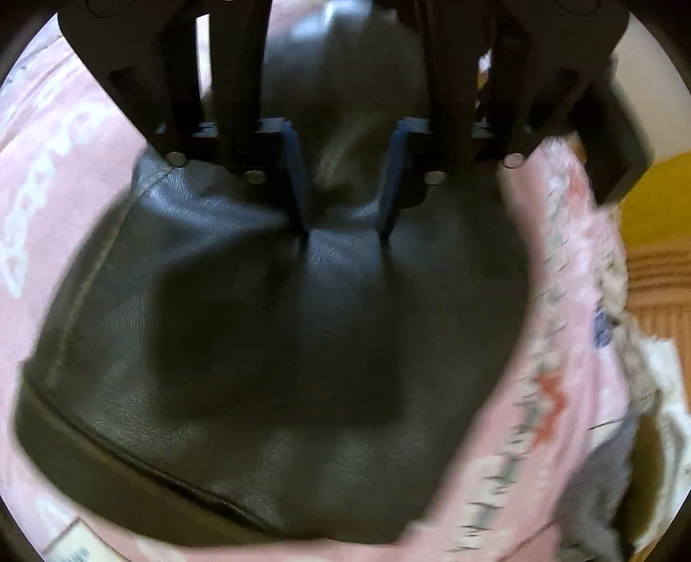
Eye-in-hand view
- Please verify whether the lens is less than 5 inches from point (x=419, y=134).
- yes
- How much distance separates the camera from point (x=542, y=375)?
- 9.8 inches
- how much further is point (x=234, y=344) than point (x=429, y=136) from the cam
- 2.4 inches
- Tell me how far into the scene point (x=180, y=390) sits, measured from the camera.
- 4.3 inches
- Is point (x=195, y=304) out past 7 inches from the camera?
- no
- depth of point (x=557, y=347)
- 10.9 inches
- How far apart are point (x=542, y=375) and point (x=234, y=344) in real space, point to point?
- 13.0 inches
